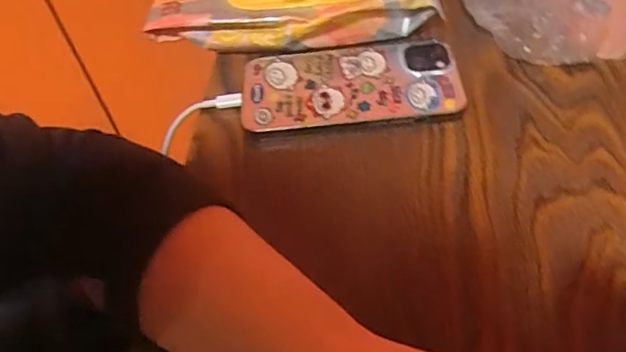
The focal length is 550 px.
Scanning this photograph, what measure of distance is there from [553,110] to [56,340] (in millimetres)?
498

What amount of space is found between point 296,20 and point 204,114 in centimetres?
9.5

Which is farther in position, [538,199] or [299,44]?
[299,44]

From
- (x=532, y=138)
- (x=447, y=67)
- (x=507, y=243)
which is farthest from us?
(x=447, y=67)

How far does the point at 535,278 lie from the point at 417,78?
0.156 m

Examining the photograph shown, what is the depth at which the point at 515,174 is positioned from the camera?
0.321 m

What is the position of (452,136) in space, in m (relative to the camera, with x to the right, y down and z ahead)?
(0.089, -0.025, 0.344)

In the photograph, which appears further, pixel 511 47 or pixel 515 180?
pixel 511 47

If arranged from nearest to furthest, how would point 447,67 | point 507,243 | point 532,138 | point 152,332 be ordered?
1. point 152,332
2. point 507,243
3. point 532,138
4. point 447,67

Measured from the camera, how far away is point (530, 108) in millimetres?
349

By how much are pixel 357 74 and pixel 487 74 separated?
3.51 inches

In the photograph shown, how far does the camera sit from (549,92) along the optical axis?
0.362 metres

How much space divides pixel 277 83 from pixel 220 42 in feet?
0.210

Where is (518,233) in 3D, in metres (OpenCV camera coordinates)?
(0.113, 0.031, 0.298)

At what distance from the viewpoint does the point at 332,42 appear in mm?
405

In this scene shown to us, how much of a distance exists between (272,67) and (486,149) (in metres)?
0.162

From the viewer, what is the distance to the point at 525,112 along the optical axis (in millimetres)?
347

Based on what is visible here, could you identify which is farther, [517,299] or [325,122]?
[325,122]

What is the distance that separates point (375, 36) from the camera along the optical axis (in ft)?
1.328

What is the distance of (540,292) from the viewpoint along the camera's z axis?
274 mm

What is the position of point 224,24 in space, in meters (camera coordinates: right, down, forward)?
(-0.066, -0.113, 0.403)

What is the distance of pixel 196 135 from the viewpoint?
15.16 inches

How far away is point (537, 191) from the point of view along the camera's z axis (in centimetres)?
31.3
